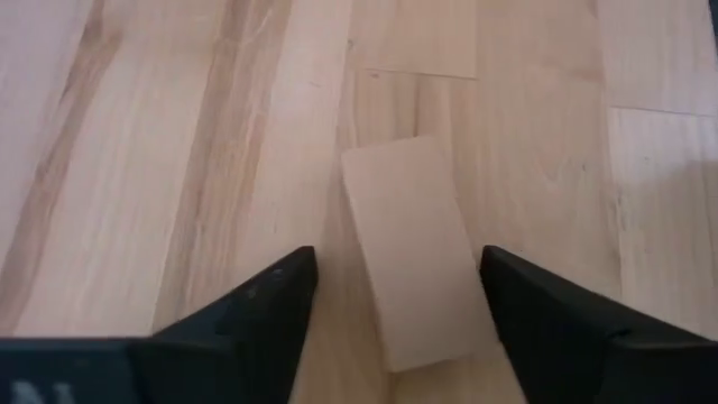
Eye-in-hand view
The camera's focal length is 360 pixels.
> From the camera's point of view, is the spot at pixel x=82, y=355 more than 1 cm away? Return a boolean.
True
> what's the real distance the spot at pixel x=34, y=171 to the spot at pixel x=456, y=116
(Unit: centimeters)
Measured in 3D, the distance from the spot at pixel x=34, y=171 to the spot at pixel x=456, y=116 is 13.7 cm.
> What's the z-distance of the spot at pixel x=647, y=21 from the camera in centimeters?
In this image, the depth of the spot at pixel x=647, y=21 is roughly 13.6 cm.
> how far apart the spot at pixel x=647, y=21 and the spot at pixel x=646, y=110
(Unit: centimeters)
As the crow flies, the spot at pixel x=647, y=21 to the spot at pixel x=646, y=110 is 3.8 cm.
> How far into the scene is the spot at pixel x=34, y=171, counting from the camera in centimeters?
From where the picture was taken, the spot at pixel x=34, y=171 is about 11.3 cm away.
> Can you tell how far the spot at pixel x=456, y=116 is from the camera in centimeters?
The spot at pixel x=456, y=116 is at a depth of 12.3 cm.
